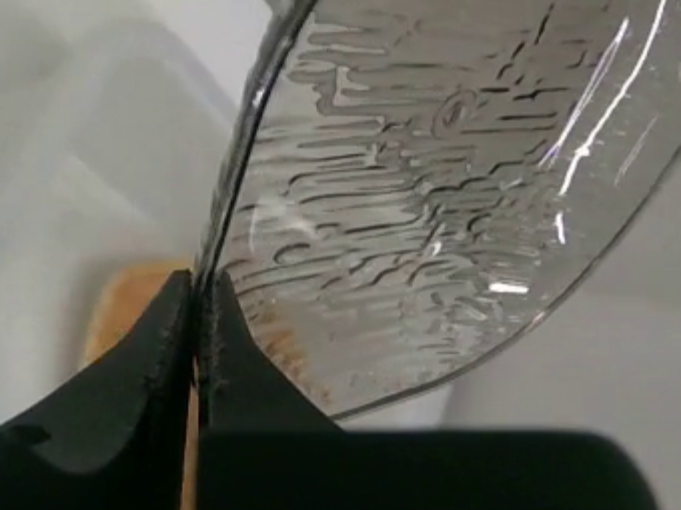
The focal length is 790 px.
Estimate the camera's range to the spot at x=531, y=91.

The range from the camera to the spot at x=531, y=91 is 0.146m.

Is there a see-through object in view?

Yes, there is.

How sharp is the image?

The image is somewhat soft, with the background blurrier than the clear object.

Which of these is closer to the viewer: the spot at pixel x=269, y=265 or the spot at pixel x=313, y=65?

Between the spot at pixel x=269, y=265 and the spot at pixel x=313, y=65, the one that comes first in depth is the spot at pixel x=313, y=65.

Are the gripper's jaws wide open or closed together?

The jaws are closed together, gripping the edge of a clear object.

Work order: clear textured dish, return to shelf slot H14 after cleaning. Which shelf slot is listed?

Slot H14

